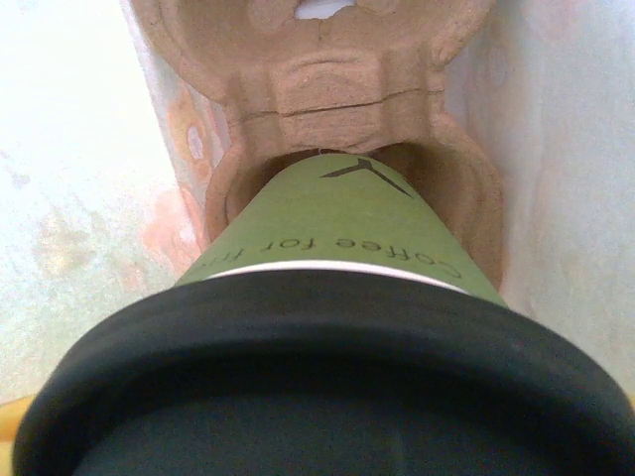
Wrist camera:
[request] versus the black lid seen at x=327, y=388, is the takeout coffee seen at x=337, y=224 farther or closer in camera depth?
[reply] farther
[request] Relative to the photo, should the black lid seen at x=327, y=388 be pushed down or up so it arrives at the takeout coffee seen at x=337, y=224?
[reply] up
